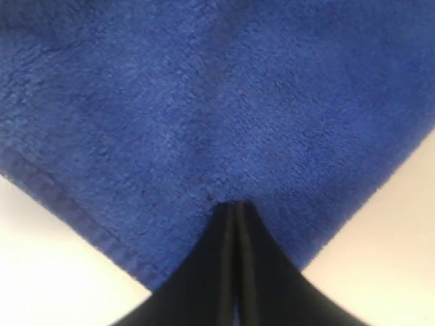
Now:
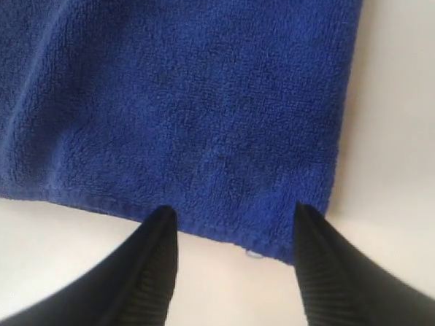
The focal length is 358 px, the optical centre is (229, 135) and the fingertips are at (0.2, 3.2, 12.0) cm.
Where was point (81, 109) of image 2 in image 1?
[70, 24]
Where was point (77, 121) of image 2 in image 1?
[52, 35]
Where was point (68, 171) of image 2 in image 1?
[4, 105]
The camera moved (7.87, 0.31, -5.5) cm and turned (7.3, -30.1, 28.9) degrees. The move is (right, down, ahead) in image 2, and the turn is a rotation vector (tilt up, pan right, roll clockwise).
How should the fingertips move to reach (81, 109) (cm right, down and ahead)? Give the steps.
Match in image 1: (70, 24)
Lens distortion: small
With the camera's turn undone = (70, 24) rotated by (-7.3, 30.1, -28.9) degrees = (243, 115)
Parallax in x = 243 − 81 = 162 px
Pixels from centre = 243 − 229 = 14 px
Depth = (focal length × move right − pixels from centre × move ahead) ÷ parallax = (358 × 7.87 − 14 × (-5.5)) ÷ 162 = (2817.46 − (-77)) ÷ 162 = 2894.46 ÷ 162 = 17.9 cm
Right of the camera = (x − centre x) × depth ÷ focal length = (81 − 229) × 17.9 ÷ 358 = -7.4 cm
Down from the camera = (y − centre y) × depth ÷ focal length = (109 − 135) × 17.9 ÷ 358 = -1.3 cm
Offset = (right, down, depth) − fingertips = (-7.4, -1.3, 17.9) − (0.2, 3.2, 12.0) = (-7.6, -4.5, 5.9) cm
Between the fingers? no
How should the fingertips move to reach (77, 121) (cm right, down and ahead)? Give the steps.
Match in image 1: (52, 35)
Lens distortion: small
With the camera's turn undone = (52, 35) rotated by (-7.3, 30.1, -28.9) degrees = (235, 132)
Parallax in x = 235 − 77 = 158 px
Pixels from centre = 235 − 229 = 6 px
Depth = (focal length × move right − pixels from centre × move ahead) ÷ parallax = (358 × 7.87 − 6 × (-5.5)) ÷ 158 = (2817.46 − (-33)) ÷ 158 = 2850.46 ÷ 158 = 18.0 cm
Right of the camera = (x − centre x) × depth ÷ focal length = (77 − 229) × 18.0 ÷ 358 = -7.6 cm
Down from the camera = (y − centre y) × depth ÷ focal length = (121 − 135) × 18.0 ÷ 358 = -0.7 cm
Offset = (right, down, depth) − fingertips = (-7.6, -0.7, 18.0) − (0.2, 3.2, 12.0) = (-7.8, -3.9, 6.0) cm
Between the fingers? no
